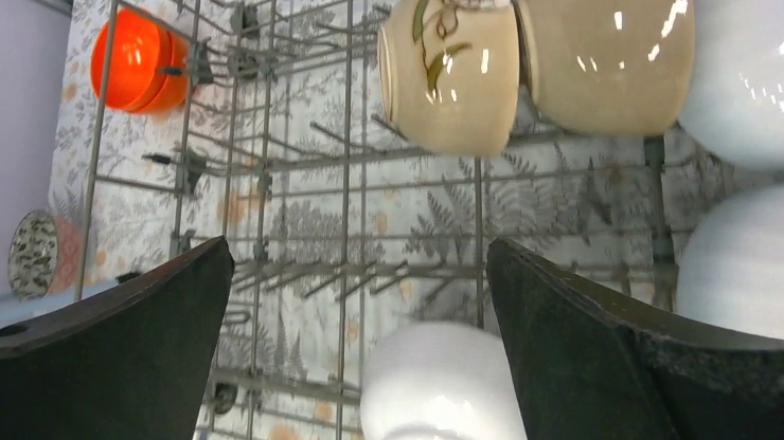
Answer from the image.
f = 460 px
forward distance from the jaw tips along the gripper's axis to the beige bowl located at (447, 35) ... 5.1in
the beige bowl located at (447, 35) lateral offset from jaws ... Right: 1.8in
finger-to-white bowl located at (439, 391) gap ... 4.7in
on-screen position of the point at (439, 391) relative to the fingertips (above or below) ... Below
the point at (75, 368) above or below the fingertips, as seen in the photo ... Below
